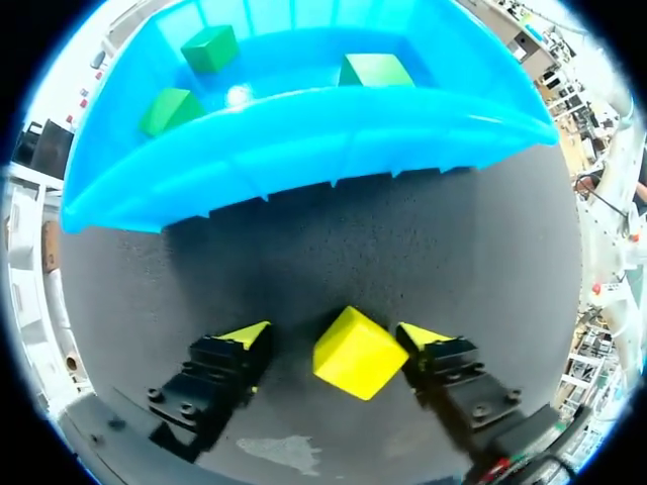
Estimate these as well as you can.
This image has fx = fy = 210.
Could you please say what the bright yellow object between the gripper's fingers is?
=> It is a yellow cube-shaped block.
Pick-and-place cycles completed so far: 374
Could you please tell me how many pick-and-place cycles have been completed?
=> 374 cycles
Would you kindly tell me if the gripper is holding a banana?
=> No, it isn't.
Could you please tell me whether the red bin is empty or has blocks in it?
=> The bin is actually blue, and it has blocks in it.
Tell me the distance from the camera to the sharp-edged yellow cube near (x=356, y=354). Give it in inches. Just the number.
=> 3.0
